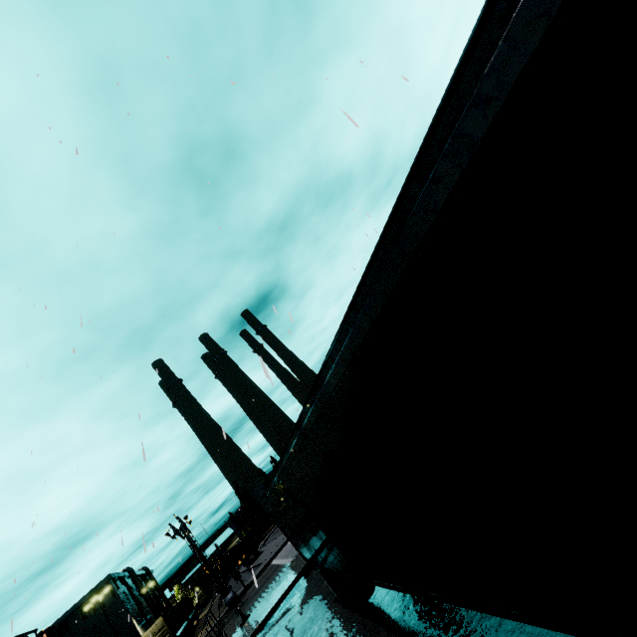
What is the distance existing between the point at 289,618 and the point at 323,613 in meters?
3.61

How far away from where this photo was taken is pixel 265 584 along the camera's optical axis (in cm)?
2484

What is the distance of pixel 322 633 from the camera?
965cm

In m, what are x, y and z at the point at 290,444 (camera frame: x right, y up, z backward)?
(-0.48, -2.14, -5.43)

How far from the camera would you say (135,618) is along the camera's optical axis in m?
55.2

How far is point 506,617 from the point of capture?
306cm

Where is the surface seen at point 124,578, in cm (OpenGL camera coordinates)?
(-3744, -5033, -6159)

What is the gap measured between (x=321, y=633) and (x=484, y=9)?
13.7m

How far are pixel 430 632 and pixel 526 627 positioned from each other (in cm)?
226

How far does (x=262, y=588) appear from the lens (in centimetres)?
2455

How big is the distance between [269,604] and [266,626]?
141 centimetres

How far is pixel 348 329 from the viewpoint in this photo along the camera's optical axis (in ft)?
8.51

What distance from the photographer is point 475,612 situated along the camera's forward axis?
5.30 metres

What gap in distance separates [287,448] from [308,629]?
9.83m

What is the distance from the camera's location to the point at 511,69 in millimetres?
1093

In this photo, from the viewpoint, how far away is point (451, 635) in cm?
536

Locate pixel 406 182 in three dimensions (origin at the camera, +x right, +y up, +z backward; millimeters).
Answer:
(432, 667, -1563)
